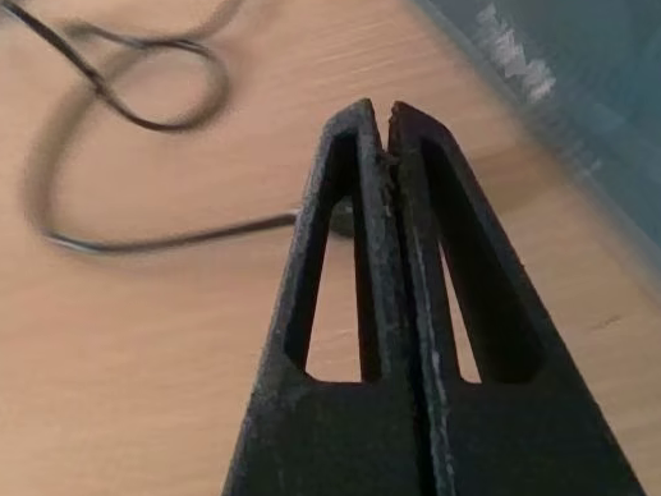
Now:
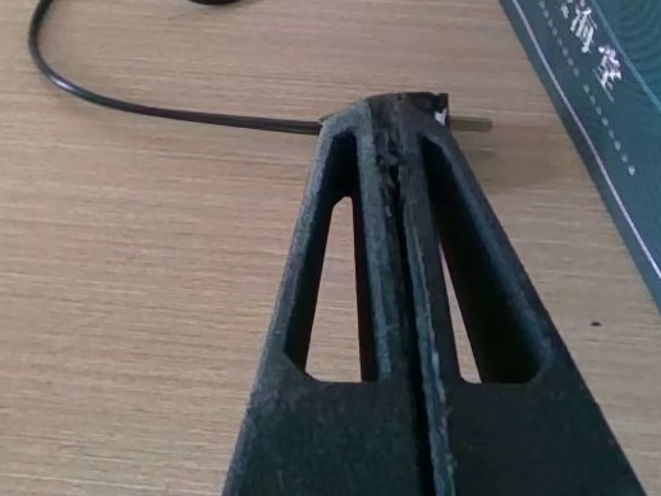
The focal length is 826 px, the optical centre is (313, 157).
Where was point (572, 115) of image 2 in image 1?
[534, 128]
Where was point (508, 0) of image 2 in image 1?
[450, 40]
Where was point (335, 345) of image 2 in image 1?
hidden
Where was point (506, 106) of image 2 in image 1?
[477, 138]
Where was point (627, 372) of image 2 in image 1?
[646, 362]
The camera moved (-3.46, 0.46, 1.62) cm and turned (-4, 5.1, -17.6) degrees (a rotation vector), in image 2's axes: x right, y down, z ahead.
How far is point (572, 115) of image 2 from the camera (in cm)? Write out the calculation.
Same point in image 1: (534, 128)
Lens distortion: small
Corrected for the turn = (534, 128) rotated by (4, -5.1, 17.6) degrees = (465, 128)
Disparity in x = 465 − 572 = -107 px
Pixels from centre = 465 − 313 = 152 px
Depth = (focal length × move right − pixels from centre × move ahead) / disparity = (826 × (-3.46) − 152 × 1.62) / (-107) = (-2857.96 − 246.24) / (-107) = -3104.2 / (-107) = 29.0 cm
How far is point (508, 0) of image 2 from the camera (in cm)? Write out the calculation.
Same point in image 1: (450, 40)
Lens distortion: small
Corrected for the turn = (450, 40) rotated by (4, -5.1, 17.6) degrees = (415, 19)
Disparity in x = 415 − 508 = -93 px
Pixels from centre = 415 − 313 = 102 px
Depth = (focal length × move right − pixels from centre × move ahead) / disparity = (826 × (-3.46) − 102 × 1.62) / (-93) = (-2857.96 − 165.24) / (-93) = -3023.2 / (-93) = 32.5 cm
